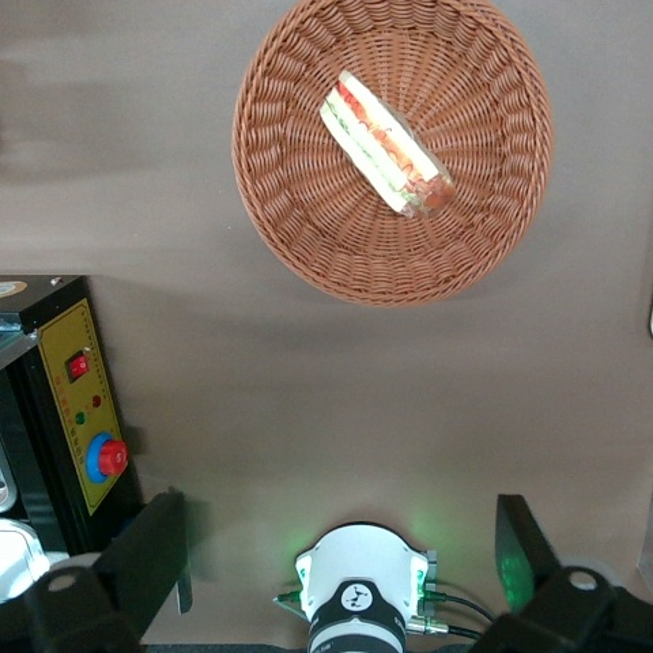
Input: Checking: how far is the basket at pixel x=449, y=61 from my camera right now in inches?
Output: 19.2 inches.
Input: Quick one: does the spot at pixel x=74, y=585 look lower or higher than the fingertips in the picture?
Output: Lower.
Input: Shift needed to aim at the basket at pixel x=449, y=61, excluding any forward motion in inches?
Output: Right 2.9 inches, up 9.7 inches.
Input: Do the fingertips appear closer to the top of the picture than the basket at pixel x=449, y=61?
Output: No.
